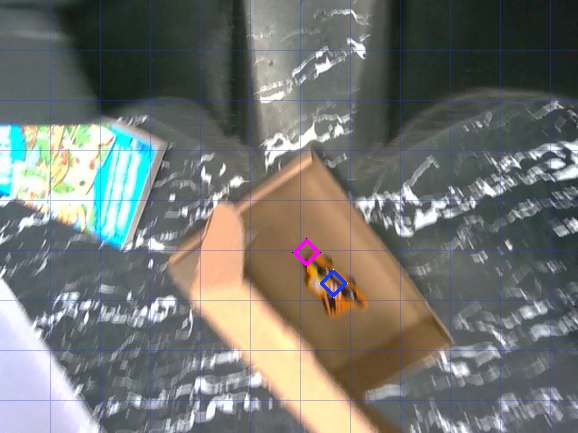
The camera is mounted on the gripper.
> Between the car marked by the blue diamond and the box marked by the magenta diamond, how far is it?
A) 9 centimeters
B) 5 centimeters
B) 5 centimeters
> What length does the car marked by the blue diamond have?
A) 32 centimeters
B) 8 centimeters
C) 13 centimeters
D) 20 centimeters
B) 8 centimeters
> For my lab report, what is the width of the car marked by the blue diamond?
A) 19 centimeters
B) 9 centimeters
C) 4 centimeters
C) 4 centimeters
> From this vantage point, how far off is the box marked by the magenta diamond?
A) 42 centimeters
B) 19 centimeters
A) 42 centimeters
